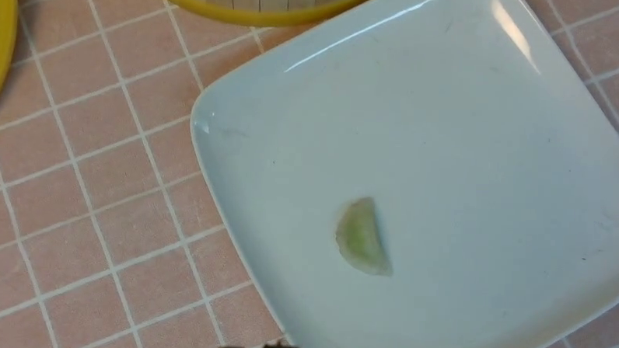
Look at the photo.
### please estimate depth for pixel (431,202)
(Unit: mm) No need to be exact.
445 millimetres.

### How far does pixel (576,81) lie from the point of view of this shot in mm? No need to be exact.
Close to 458 millimetres.

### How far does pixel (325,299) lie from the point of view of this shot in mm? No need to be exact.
Looks like 423 millimetres.

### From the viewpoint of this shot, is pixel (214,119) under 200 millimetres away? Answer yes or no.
no

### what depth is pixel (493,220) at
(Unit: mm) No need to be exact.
It's roughly 444 millimetres from the lens.

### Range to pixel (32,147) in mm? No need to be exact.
Looks like 445 millimetres.

